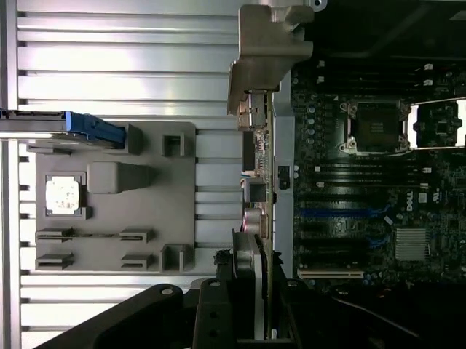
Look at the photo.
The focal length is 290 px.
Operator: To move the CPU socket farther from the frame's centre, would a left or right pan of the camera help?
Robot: left
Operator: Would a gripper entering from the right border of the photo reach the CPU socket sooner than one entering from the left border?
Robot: yes
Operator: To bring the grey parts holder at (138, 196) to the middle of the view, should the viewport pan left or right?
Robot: left
